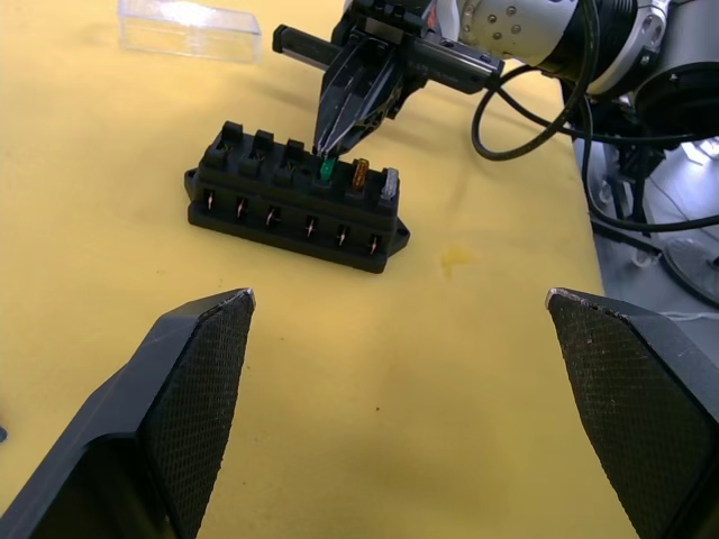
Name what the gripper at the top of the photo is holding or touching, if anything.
A small green fuse
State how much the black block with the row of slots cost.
I can't tell its cost from a photo.
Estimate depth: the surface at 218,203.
That's 8.0 in.
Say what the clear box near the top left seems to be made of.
It seems to be made of transparent plastic.
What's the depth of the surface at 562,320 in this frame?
Roughly 3.9 in.
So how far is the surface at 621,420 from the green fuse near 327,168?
Straight line: 6.2 in.
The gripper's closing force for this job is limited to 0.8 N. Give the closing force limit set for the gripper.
0.8 N
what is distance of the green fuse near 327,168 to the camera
Depth: 7.9 in.
